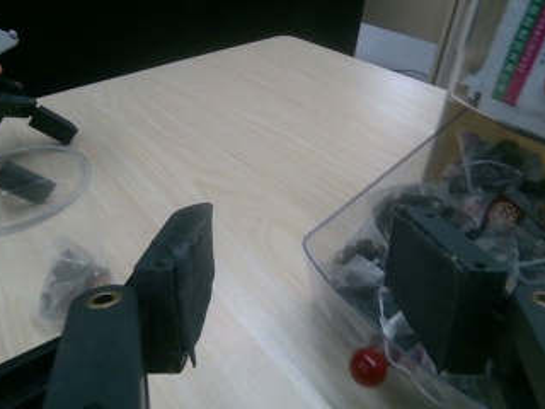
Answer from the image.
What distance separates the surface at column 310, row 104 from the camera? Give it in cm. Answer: 44.2 centimeters.
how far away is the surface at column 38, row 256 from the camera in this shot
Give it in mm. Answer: 171 millimeters.
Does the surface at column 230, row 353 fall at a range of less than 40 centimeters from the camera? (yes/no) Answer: Yes.
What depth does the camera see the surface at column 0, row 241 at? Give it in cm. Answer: 15.4 centimeters.
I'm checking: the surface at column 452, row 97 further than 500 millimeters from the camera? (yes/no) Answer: No.
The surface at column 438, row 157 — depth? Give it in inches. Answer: 9.6 inches.
